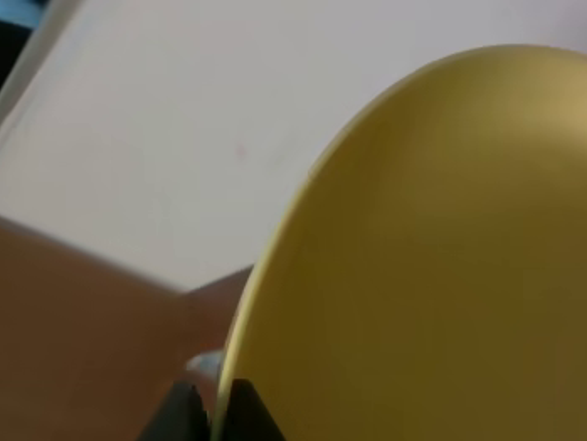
- Camera distance of pixel (167, 174)? Report lengths in millimetres. Tell me briefly.
- In this image, the depth of pixel (167, 174) is roughly 573 mm.
- Camera distance of pixel (342, 53)? Report lengths in millimetres. Tell me briefly.
- In this image, the depth of pixel (342, 53) is roughly 421 mm.
- Camera distance of pixel (349, 354)? Report lengths in millimetres. Tell me briefly.
- In this image, the depth of pixel (349, 354) is roughly 121 mm.
- Camera distance of pixel (133, 170)? Report lengths in millimetres. Tell me briefly.
- In this image, the depth of pixel (133, 170) is roughly 573 mm.
